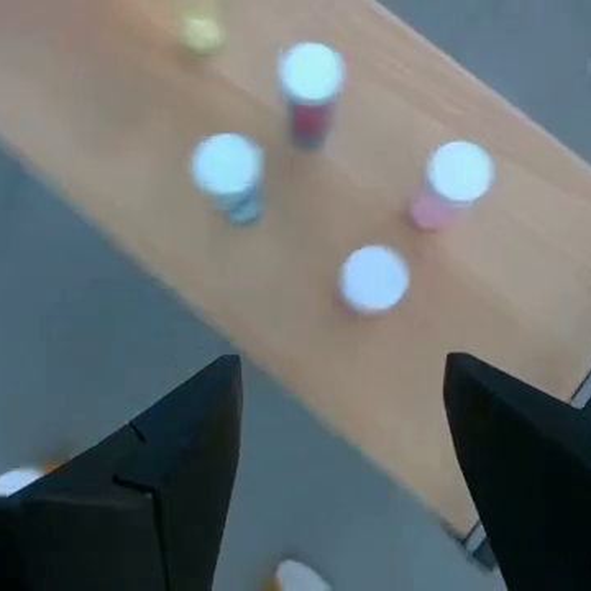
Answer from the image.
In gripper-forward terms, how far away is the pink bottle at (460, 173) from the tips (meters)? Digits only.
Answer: 0.129
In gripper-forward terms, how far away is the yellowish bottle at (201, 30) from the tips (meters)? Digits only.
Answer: 0.213
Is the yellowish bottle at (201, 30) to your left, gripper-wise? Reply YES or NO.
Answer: YES
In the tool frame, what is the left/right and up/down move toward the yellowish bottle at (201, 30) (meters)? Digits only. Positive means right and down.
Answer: -0.066, -0.087
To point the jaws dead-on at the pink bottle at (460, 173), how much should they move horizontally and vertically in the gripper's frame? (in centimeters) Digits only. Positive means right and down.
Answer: 5.3, -2.5
